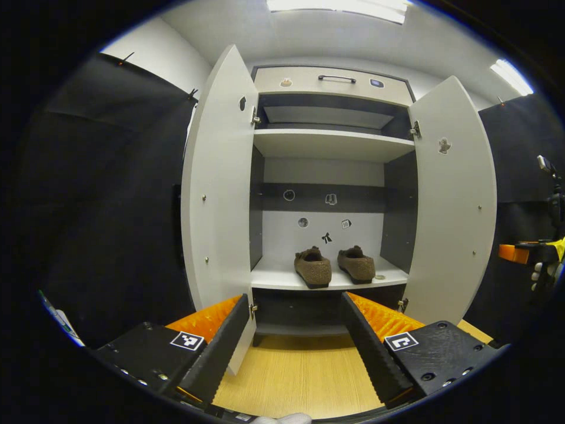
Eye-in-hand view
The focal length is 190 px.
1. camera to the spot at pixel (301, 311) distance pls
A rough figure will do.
Approximately 62cm.
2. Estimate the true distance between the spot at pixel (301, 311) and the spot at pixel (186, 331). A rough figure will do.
Approximately 65cm.
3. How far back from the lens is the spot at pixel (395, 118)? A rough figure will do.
Approximately 52cm.
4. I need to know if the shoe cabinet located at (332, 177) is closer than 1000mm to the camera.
Yep.
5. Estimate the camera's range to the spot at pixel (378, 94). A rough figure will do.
Approximately 42cm.
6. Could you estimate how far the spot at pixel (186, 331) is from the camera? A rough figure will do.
Approximately 8cm.
